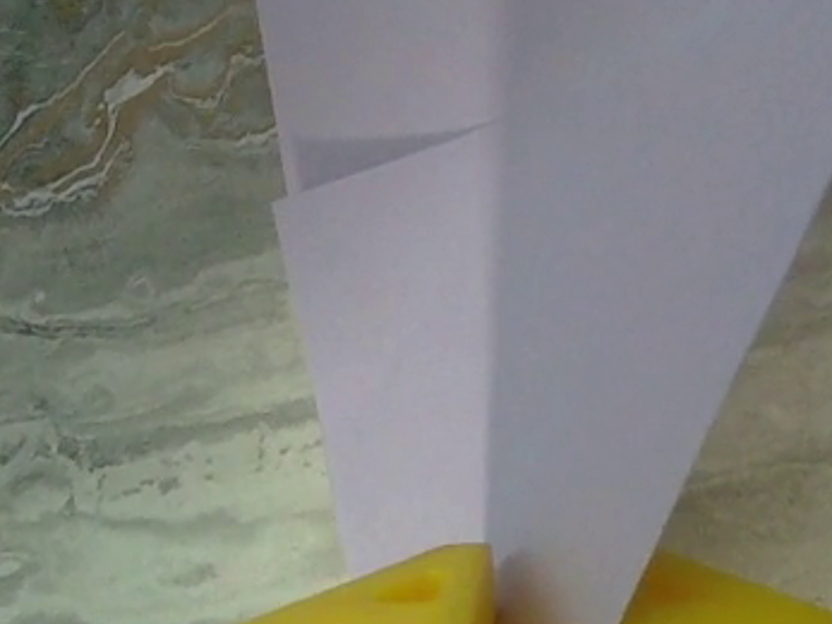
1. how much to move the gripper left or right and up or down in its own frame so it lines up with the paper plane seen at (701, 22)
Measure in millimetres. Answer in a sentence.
In the tool frame, pointing the fingers straight at the paper plane seen at (701, 22) calls for a shift of 18 millimetres to the right and 49 millimetres up.
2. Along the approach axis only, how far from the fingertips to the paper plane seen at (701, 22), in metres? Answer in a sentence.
Along the gripper's pointing direction, the paper plane seen at (701, 22) lies ahead of the fingertips by 0.035 metres.
